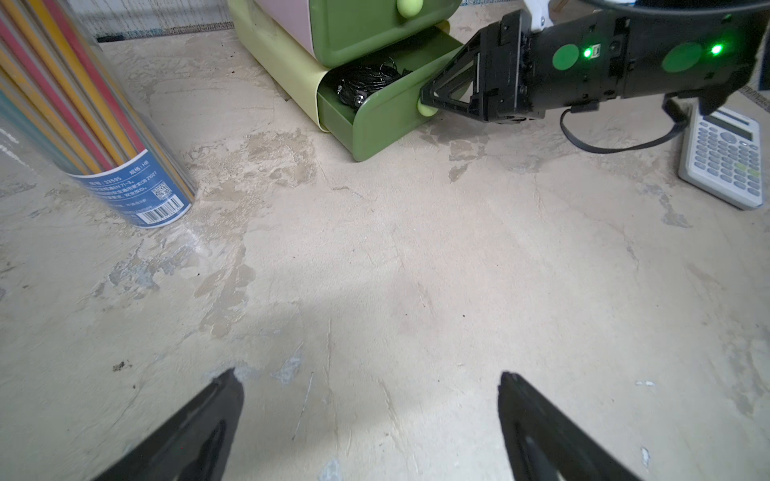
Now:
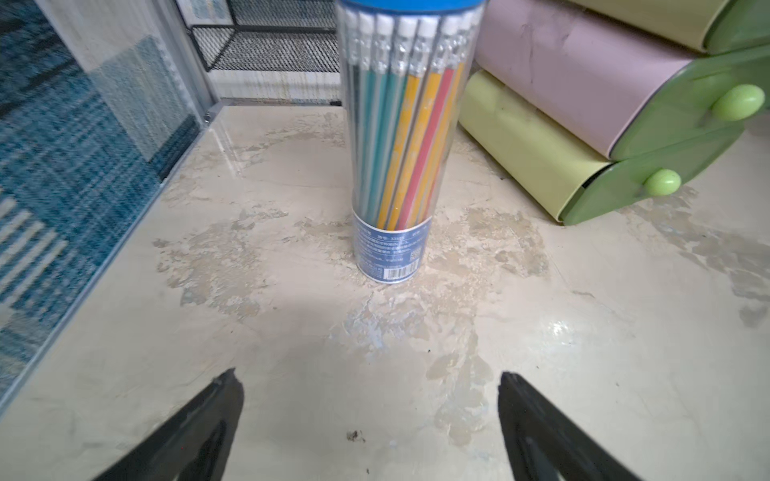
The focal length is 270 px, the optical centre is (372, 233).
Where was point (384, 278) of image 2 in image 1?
[148, 223]
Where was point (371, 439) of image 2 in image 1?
[138, 362]
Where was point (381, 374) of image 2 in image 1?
[149, 308]
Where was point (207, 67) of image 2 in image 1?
out of view
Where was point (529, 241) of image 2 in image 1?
[303, 154]
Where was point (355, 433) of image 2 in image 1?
[122, 363]
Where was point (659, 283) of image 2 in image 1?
[401, 165]
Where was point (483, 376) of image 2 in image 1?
[246, 279]
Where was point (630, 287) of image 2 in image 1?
[379, 173]
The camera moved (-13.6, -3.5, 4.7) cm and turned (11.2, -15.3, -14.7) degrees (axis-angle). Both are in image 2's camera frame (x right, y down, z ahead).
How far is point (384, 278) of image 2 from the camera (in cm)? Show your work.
In image 1: (148, 223)
Lens distortion: small
With the camera's turn undone = (148, 223) rotated by (-11.2, 15.3, 14.7) degrees = (252, 234)
Parallax in x = 252 - 384 = -132 px
Pixels from centre = 252 - 372 = -120 px
Depth = (focal length · move right - pixels from centre · move ahead) / parallax = (270 · (-13.6) - (-120) · 4.7) / (-132) = (-3672 - (-564)) / (-132) = -3108 / (-132) = 23.5 cm
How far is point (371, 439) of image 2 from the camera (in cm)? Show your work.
In image 1: (138, 362)
Lens distortion: small, but non-square pixels can throw off triangulation
Depth by eye ≈ 17.4 cm
